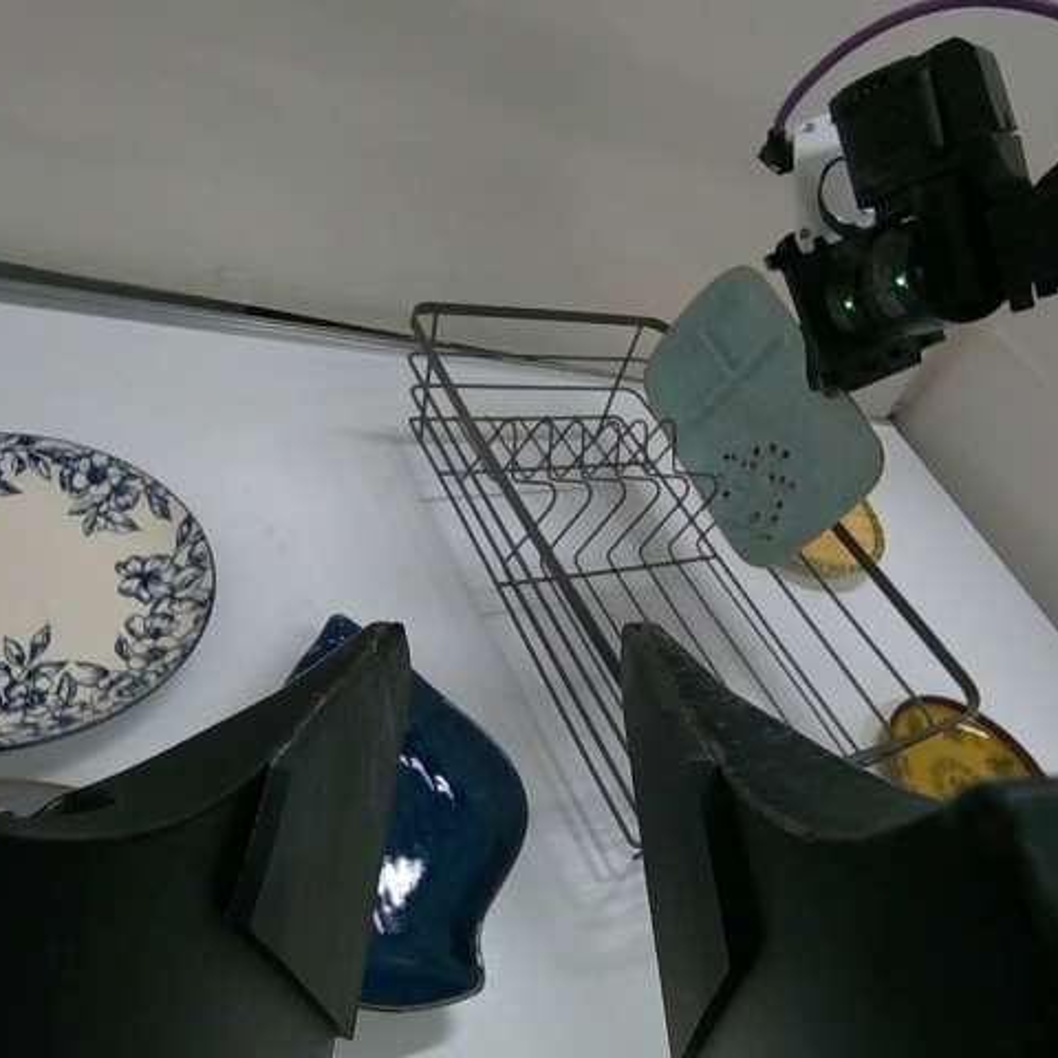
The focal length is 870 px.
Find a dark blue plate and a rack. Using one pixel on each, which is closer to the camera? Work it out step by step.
Dark blue plate: pixel (461, 805), depth ≈ 44.2 cm
Rack: pixel (589, 527), depth ≈ 68.8 cm
Compare the depths: 44.2 < 68.8
Closer: dark blue plate
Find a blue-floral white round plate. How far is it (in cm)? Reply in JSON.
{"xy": [25, 583], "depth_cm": 46.5}
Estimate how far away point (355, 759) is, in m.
0.110
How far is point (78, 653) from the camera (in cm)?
44.9
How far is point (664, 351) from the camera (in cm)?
65.4
